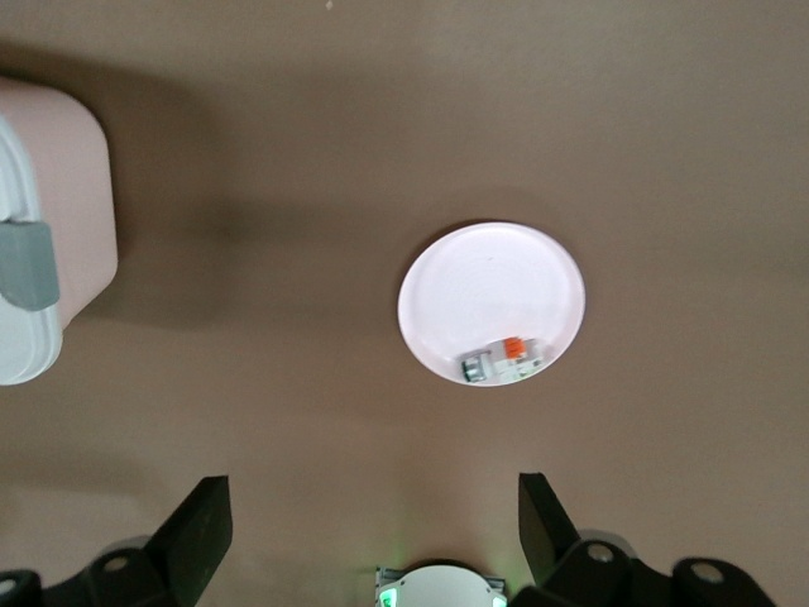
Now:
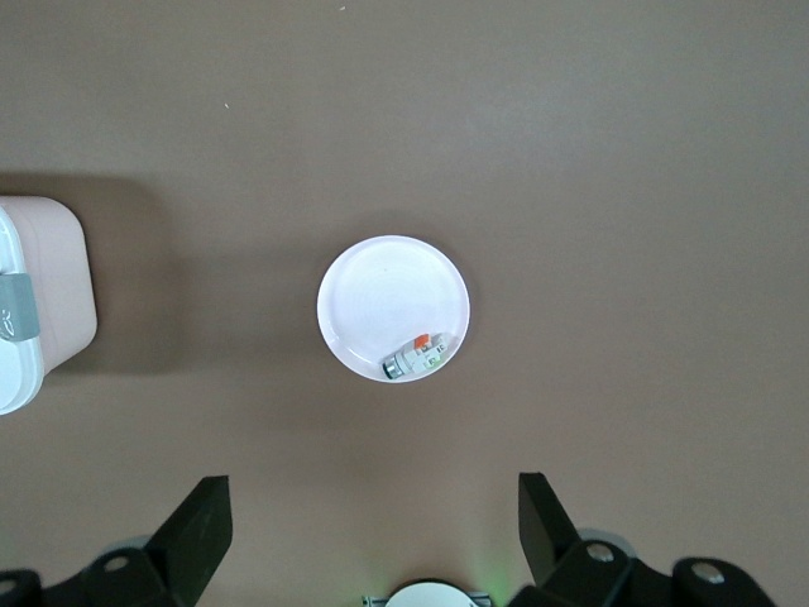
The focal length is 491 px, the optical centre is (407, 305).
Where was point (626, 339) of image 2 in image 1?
[735, 377]
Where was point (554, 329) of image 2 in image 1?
[661, 355]
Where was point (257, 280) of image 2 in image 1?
[328, 242]
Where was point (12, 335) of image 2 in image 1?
[24, 303]
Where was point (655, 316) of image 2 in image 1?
[777, 360]
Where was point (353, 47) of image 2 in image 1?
out of view
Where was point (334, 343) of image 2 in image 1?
[409, 331]
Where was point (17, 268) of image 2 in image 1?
[31, 214]
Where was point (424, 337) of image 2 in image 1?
[515, 340]
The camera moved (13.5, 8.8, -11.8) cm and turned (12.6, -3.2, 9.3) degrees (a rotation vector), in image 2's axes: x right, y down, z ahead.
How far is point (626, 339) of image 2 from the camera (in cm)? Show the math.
Same point in image 1: (735, 377)
Lens distortion: small
With the camera's turn undone = (735, 377) rotated by (-12.6, 3.2, -9.3) degrees = (811, 435)
Parallax in x = 811 - 626 = 185 px
Pixels from centre = 811 - 407 = 404 px
Depth = (focal length * move right - pixels from centre * move ahead) / parallax = (491 * 13.5 - 404 * (-11.8)) / 185 = (6628.5 - (-4767.2)) / 185 = 11395.7 / 185 = 61.6 cm
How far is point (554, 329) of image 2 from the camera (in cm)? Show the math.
Same point in image 1: (661, 355)
Lens distortion: small
With the camera's turn undone = (661, 355) rotated by (-12.6, 3.2, -9.3) degrees = (722, 423)
Parallax in x = 722 - 554 = 168 px
Pixels from centre = 722 - 407 = 315 px
Depth = (focal length * move right - pixels from centre * move ahead) / parallax = (491 * 13.5 - 315 * (-11.8)) / 168 = (6628.5 - (-3717)) / 168 = 10345.5 / 168 = 61.6 cm
